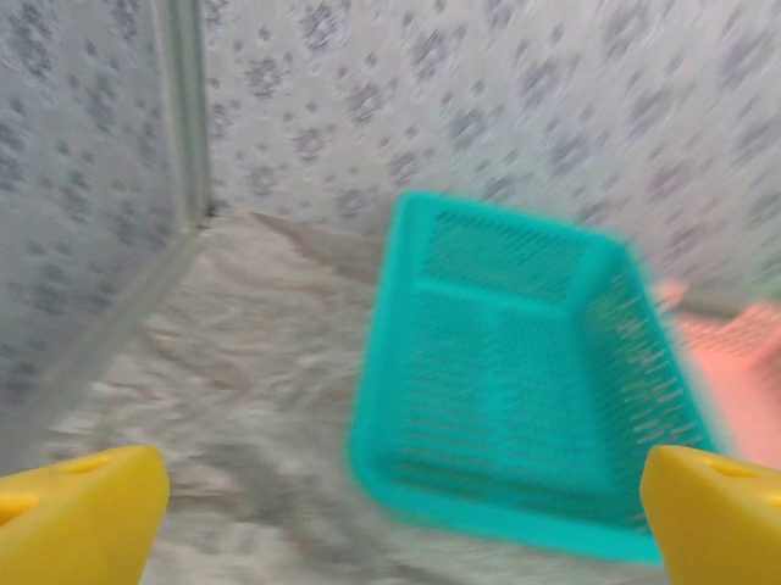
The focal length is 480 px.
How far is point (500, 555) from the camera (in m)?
0.353
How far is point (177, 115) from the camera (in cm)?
53.7
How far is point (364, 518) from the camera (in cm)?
35.5
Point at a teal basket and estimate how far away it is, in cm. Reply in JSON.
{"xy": [525, 383], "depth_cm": 47.9}
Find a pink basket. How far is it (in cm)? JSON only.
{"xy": [736, 352], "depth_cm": 55.6}
